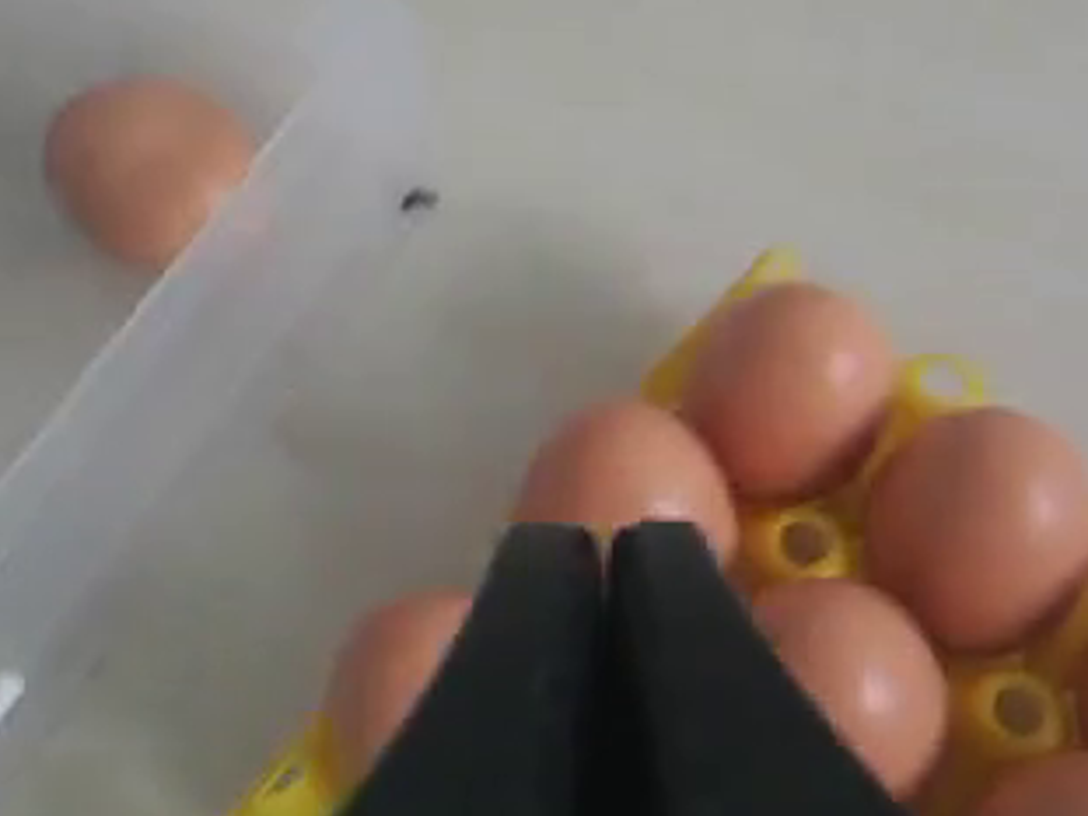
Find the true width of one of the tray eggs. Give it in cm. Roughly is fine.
About 4 centimeters across.
